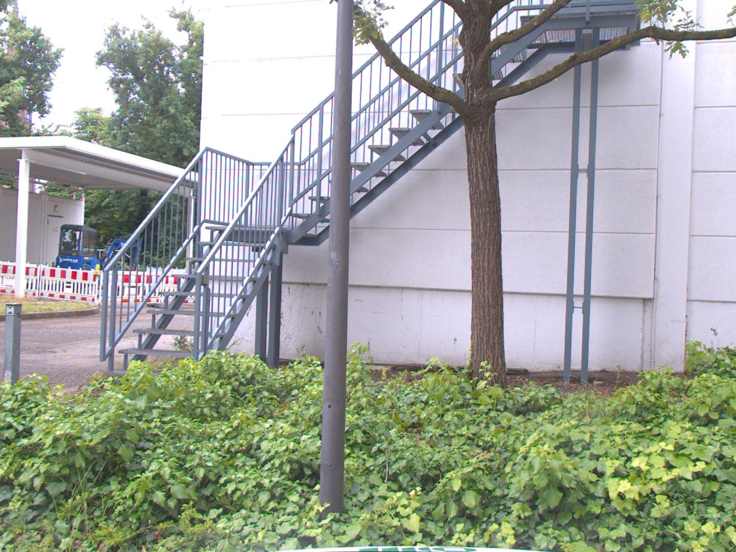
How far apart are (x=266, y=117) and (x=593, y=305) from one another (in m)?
5.18

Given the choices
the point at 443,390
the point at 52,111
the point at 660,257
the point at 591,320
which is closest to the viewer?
the point at 443,390

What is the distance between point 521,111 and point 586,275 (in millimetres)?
2178

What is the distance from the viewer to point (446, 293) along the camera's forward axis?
9839 millimetres

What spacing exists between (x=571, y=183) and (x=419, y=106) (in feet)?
7.36

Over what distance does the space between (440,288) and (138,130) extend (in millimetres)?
29968

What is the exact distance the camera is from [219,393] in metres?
5.21

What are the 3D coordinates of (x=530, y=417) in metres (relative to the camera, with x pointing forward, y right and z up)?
(4.87, 1.07, -0.89)

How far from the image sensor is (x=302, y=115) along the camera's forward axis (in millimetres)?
10386

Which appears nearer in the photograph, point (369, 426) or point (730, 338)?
point (369, 426)

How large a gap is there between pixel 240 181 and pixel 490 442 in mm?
7066

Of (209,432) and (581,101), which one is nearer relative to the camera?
(209,432)

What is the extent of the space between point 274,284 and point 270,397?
14.1 feet

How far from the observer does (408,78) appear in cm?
524

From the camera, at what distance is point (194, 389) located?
538 centimetres

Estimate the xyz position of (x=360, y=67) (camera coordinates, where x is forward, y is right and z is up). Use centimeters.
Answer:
(342, -3, 91)

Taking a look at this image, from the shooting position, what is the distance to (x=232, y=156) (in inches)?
423

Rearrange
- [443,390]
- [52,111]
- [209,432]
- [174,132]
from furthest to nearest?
[52,111] → [174,132] → [443,390] → [209,432]

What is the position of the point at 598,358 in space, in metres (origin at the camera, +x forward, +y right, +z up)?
(9.23, 2.87, -0.98)

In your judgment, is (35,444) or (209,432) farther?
(209,432)

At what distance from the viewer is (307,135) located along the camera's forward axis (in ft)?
34.0

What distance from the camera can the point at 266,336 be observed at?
980 centimetres

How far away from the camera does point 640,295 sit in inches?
358
